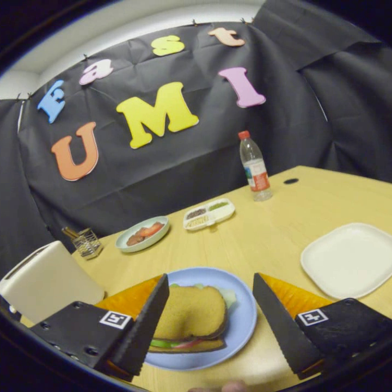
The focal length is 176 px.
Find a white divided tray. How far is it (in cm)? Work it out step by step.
Location: (209, 213)
Endpoints: (182, 224), (234, 205)
Size in the image = √((234 − 182)² + (224 − 205)²) = 55 px
Real size ≈ 17.2 cm
Depth = focal length × real size / size in the image = 176 × 17.2 / 55 = 55.0 cm
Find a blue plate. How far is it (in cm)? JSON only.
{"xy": [242, 321], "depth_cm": 14.1}
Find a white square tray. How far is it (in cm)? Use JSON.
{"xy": [354, 260], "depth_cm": 16.7}
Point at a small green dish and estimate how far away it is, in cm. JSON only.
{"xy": [143, 234], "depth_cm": 53.5}
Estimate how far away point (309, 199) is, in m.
0.41
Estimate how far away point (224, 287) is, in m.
0.21
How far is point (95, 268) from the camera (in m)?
0.42
